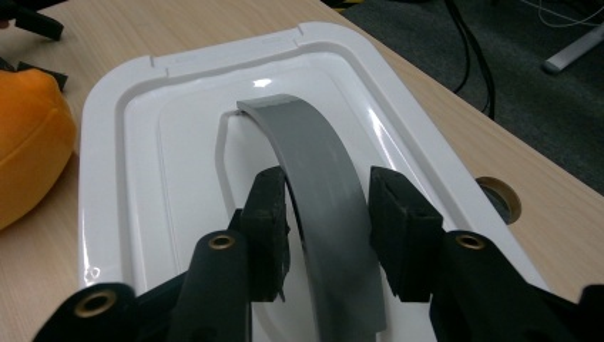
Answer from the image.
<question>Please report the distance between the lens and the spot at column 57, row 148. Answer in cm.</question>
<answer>Estimated at 24.5 cm.</answer>
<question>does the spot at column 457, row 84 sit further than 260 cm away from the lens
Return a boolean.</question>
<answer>false</answer>
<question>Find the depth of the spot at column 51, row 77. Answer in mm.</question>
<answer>Close to 241 mm.</answer>
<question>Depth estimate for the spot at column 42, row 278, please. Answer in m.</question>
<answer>The camera is 0.241 m from the spot at column 42, row 278.</answer>
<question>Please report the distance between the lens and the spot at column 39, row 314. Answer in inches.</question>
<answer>That's 9.0 in.</answer>
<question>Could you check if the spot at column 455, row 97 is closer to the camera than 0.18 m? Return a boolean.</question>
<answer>false</answer>
